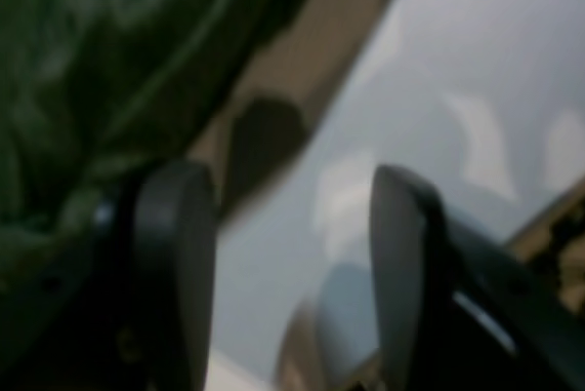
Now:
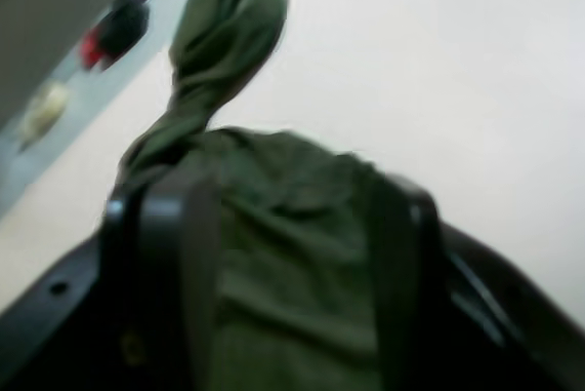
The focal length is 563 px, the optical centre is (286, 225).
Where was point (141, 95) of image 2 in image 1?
out of view
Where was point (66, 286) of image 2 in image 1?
on the gripper
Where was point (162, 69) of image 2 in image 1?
out of view
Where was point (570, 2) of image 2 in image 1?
out of view
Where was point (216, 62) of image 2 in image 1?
out of view
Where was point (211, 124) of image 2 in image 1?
out of view
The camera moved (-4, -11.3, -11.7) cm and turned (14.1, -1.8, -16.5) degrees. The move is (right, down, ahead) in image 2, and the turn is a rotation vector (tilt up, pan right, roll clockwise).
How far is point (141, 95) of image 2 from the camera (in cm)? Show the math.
Same point in image 1: out of view, so can't triangulate
Depth by eye ≈ 57.3 cm
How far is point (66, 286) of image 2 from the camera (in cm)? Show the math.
Same point in image 1: it moves with the camera, so can't triangulate
Depth by eye ≈ 8.2 cm
